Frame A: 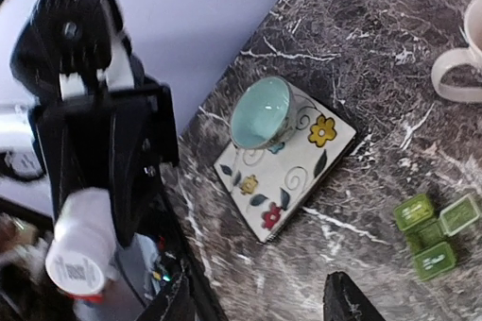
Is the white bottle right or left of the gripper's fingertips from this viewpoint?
Left.
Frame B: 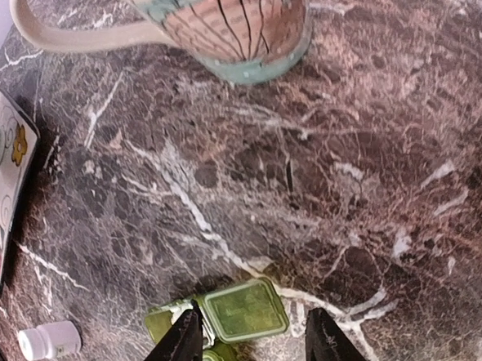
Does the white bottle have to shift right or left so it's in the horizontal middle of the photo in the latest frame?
Right.
